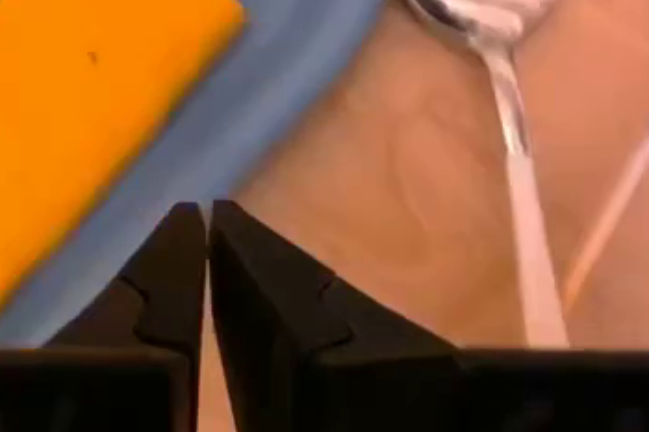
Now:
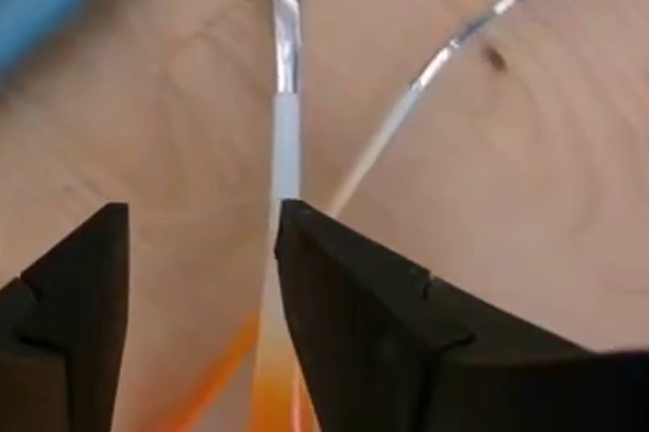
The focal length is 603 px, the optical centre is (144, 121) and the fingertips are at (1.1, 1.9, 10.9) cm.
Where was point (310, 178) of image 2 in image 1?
[554, 231]
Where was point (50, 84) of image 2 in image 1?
[288, 168]
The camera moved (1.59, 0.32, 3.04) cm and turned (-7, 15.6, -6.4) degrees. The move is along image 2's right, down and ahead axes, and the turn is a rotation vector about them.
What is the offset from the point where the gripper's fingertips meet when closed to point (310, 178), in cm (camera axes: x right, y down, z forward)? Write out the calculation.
In image 1: (554, 231)
Lens distortion: small, but the shift is too small to rely on once the turn is undone
Estimated depth ~ 14.4 cm
Right of the camera = (x - centre x) * depth / focal length = (310 - 144) * 14.4 / 603 = 4.0 cm
Down from the camera = (y - centre y) * depth / focal length = (178 - 121) * 14.4 / 603 = 1.4 cm
Offset = (right, down, depth) - fingertips = (4.0, 1.4, 14.4) - (1.1, 1.9, 10.9) = (2.9, -0.5, 3.5) cm
Is that point where the fingertips would close? no
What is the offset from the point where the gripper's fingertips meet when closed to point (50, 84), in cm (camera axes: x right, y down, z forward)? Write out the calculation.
In image 1: (288, 168)
Lens distortion: small
Without the rotation = (288, 168) rotated by (7, -15.6, 6.4) degrees = (119, 100)
Parallax in x = 119 - 50 = 69 px
Pixels from centre = 119 - 144 = -25 px
Depth = (focal length * move right - pixels from centre * move ahead) / parallax = (603 * 1.59 - (-25) * 3.04) / 69 = (958.77 - (-76)) / 69 = 1034.77 / 69 = 15.0 cm
Right of the camera = (x - centre x) * depth / focal length = (50 - 144) * 15.0 / 603 = -2.3 cm
Down from the camera = (y - centre y) * depth / focal length = (84 - 121) * 15.0 / 603 = -0.9 cm
Offset = (right, down, depth) - fingertips = (-2.3, -0.9, 15.0) - (1.1, 1.9, 10.9) = (-3.4, -2.8, 4.1) cm
Is that point where the fingertips would close? no
